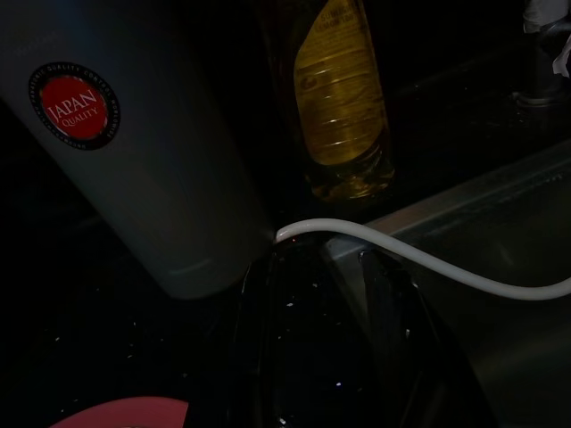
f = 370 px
Verify: the point at (296, 230) has smaller depth from the camera than the point at (492, 55). yes
Given the point at (61, 154) and the point at (280, 245), return the one farther from the camera. the point at (280, 245)
From the camera's point of view, is the point at (117, 180) or the point at (260, 202) farther away? the point at (260, 202)
